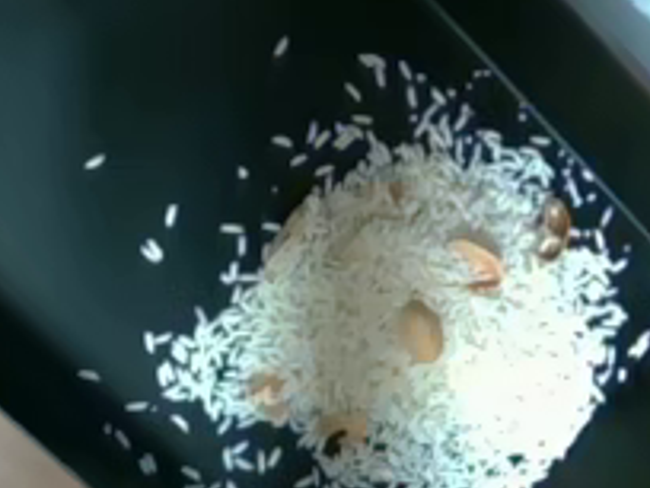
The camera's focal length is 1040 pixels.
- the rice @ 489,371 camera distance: 0.339 m.
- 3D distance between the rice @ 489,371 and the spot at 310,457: 0.064 m.
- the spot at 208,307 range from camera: 0.309 m.
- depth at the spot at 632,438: 0.349 m.
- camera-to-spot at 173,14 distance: 0.305 m.
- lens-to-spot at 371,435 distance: 0.327 m.
